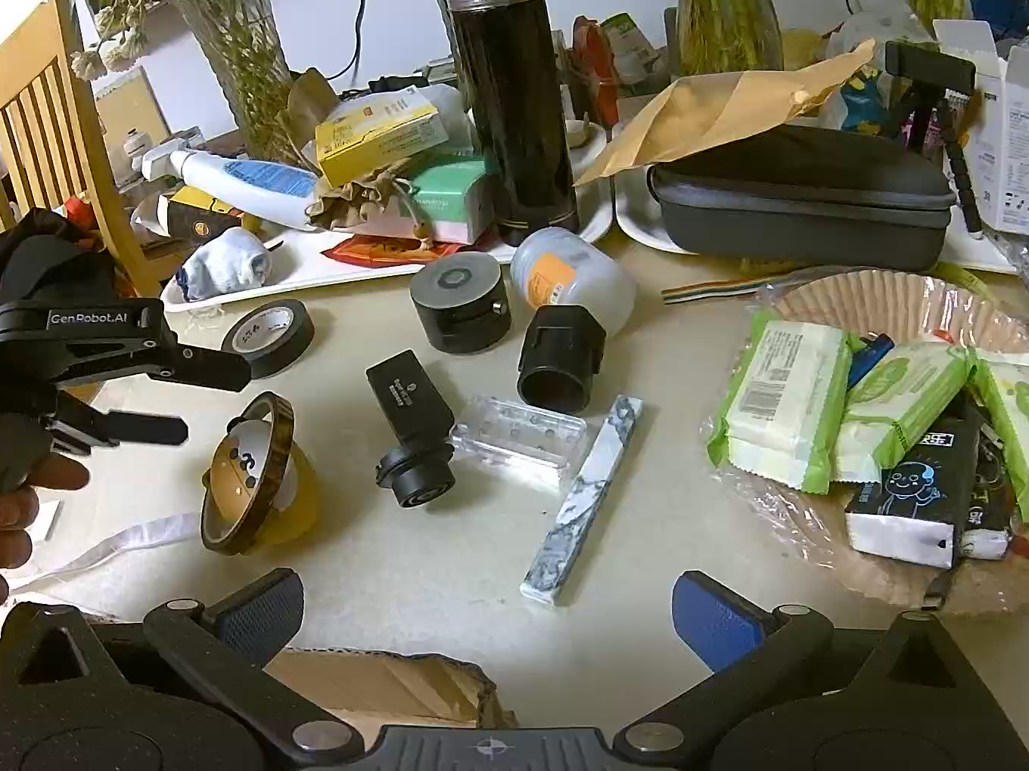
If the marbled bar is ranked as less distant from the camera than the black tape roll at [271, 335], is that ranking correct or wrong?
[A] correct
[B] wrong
[A]
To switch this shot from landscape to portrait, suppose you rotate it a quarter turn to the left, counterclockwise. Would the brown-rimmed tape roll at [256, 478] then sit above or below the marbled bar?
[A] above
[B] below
[B]
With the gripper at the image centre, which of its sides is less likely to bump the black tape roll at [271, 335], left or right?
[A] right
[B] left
[A]
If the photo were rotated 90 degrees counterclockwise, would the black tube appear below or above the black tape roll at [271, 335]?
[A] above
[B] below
[A]
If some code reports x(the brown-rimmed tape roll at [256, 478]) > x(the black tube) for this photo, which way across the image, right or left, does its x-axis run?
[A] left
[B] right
[A]
